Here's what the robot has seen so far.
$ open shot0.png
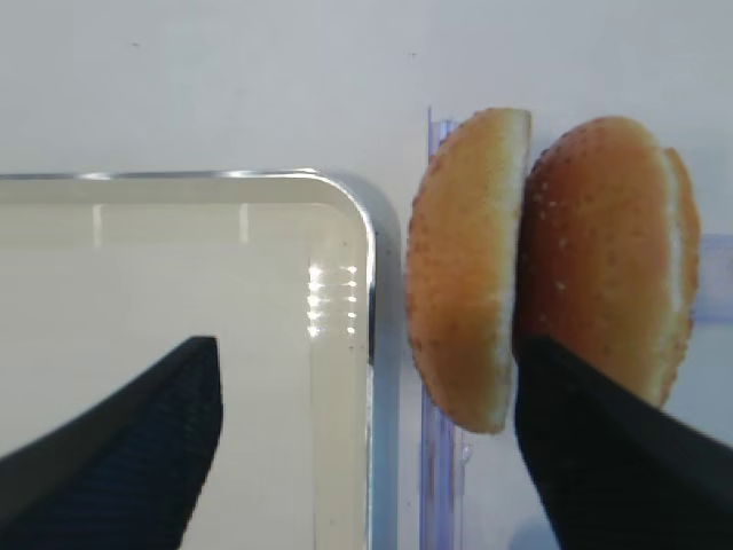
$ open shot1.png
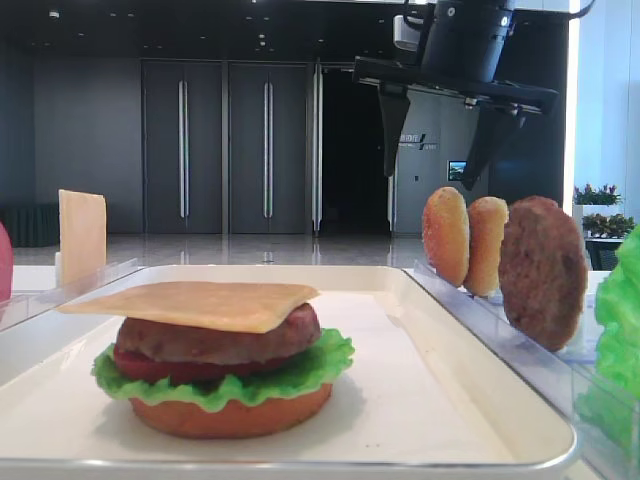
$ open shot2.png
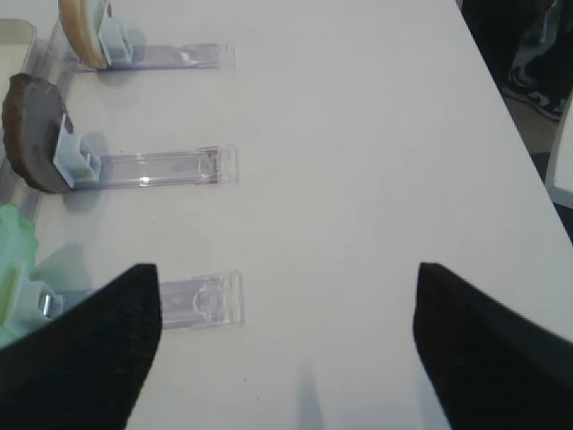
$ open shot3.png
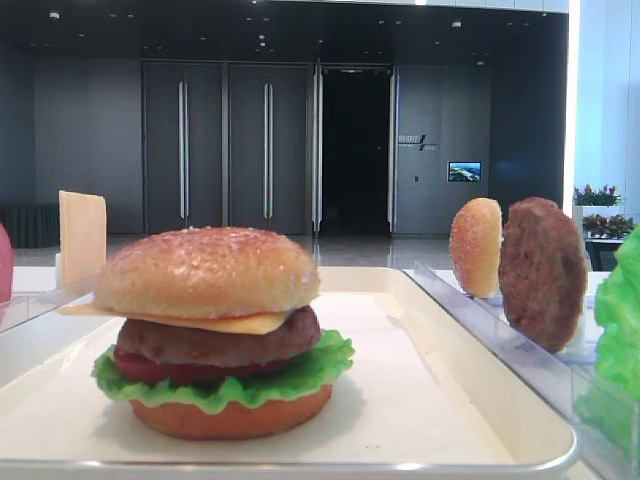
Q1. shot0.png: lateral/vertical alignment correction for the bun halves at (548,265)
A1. Right 0.047 m and up 0.013 m

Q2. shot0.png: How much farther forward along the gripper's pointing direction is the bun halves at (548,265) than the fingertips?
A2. 0.030 m

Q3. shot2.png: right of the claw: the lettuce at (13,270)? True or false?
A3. False

